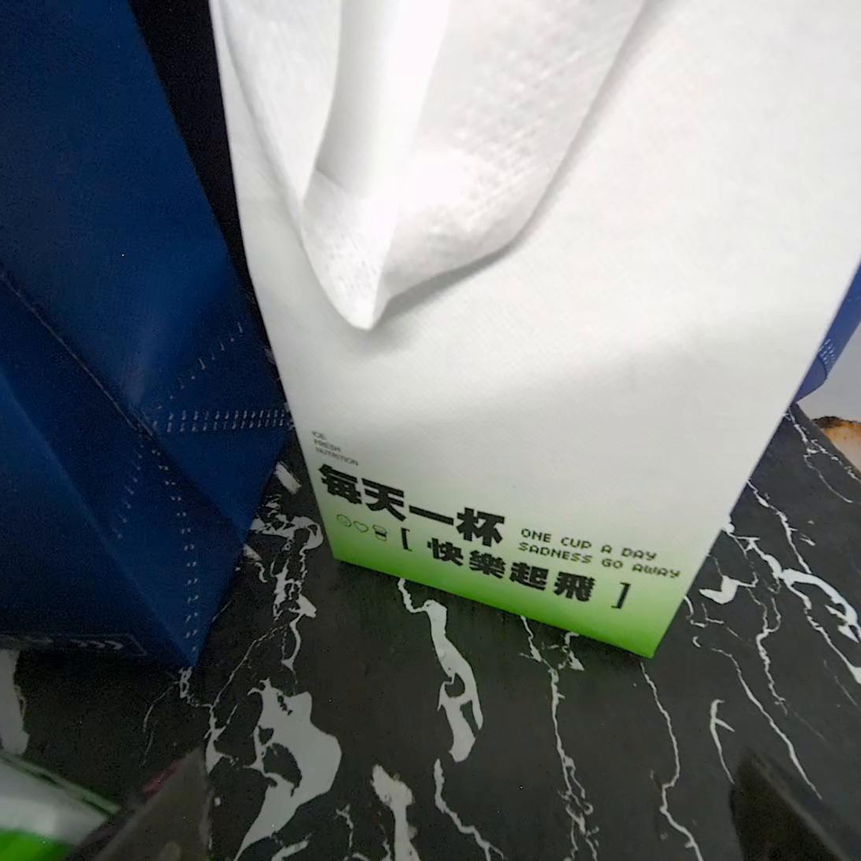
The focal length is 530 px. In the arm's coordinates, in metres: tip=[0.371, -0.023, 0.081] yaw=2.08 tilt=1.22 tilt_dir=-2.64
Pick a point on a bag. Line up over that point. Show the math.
Bag: pixel (18, 420)
Spot straight below the gripper: (470, 858)
Gap right in the picture ≈ -0.094 m
Gap up in the picture ≈ 0.050 m
Picture right, in the arm's axes = (cos(yaw), sin(yaw)) = (cos(2.08), sin(2.08)) = (-0.487, 0.873)
Picture up, in the arm's axes = (-sin(yaw), cos(yaw)) = (-0.873, -0.487)
Move = gap right · picture right + gap up · picture up = -0.094 · (-0.487, 0.873) + 0.050 · (-0.873, -0.487) = (0.002, -0.106) m
Target = tip + move = (0.371, -0.023) + (0.002, -0.106) = (0.373, -0.129) m
Distance to move = √(0.002² + (-0.106)²) = 0.106 m
Lined up to begin with (within 0.02 m)? 0.106 ≥ 0.02, so no
